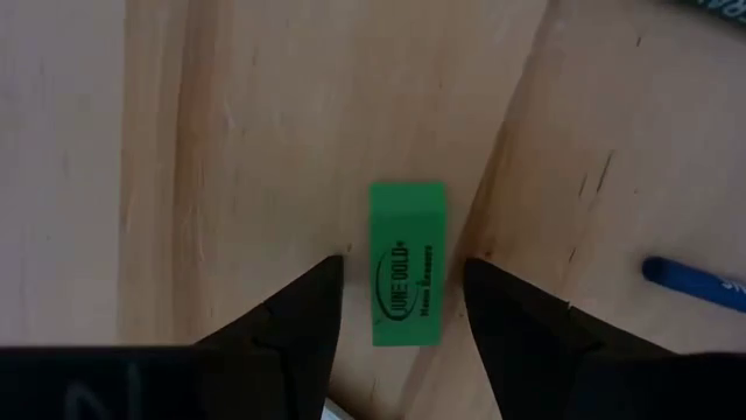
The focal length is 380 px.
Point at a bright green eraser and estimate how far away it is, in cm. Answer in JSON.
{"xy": [407, 263], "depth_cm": 10.0}
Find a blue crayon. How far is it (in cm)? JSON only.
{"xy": [694, 286], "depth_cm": 10.8}
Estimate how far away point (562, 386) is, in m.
0.061
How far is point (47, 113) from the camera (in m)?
0.090
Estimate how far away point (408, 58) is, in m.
0.088
